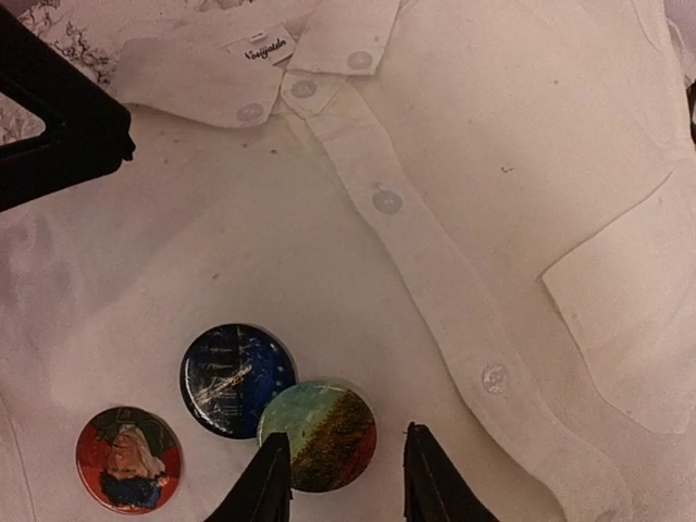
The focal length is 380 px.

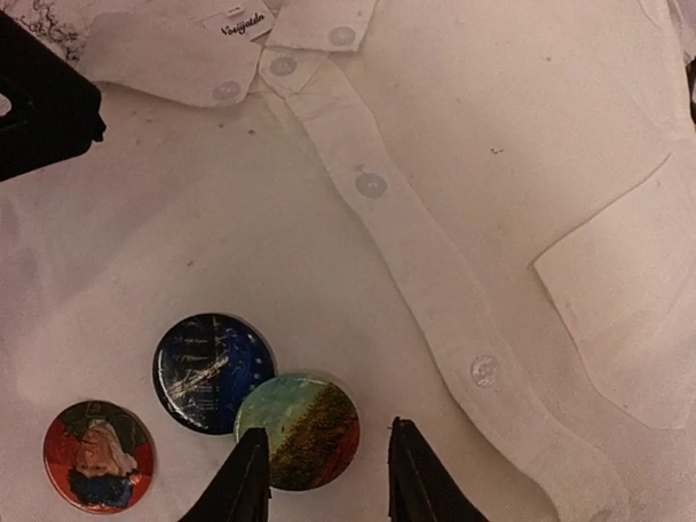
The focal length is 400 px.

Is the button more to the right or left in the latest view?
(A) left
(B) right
A
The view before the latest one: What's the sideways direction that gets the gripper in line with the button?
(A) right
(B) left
B
